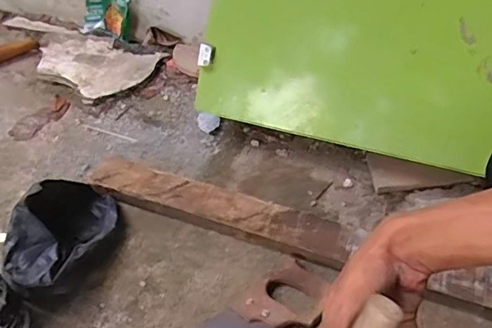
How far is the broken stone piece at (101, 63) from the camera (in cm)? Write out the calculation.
Edges: (40, 47), (150, 75)
True size ≈ 25.3 cm
Size in pixels = √((150 − 40)² + (75 − 47)²) = 114 px
Focal length ≈ 490 px
Distance = focal length × true size ÷ size in pixels = 490 × 25.3 ÷ 114 = 108.7 cm
